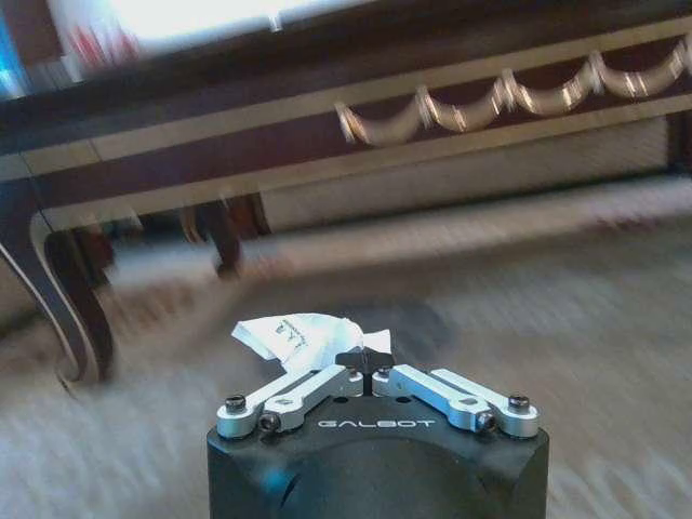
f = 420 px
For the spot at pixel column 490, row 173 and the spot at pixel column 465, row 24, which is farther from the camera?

the spot at pixel column 490, row 173

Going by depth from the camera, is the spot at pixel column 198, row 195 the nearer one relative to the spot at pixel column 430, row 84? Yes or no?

no

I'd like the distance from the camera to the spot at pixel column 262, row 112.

62.0 cm

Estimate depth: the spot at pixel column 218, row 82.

61.0 cm

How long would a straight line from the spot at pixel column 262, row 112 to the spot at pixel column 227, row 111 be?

5.3 cm

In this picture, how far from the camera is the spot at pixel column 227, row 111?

62.6 cm

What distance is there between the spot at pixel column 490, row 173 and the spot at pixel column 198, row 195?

157.9 cm

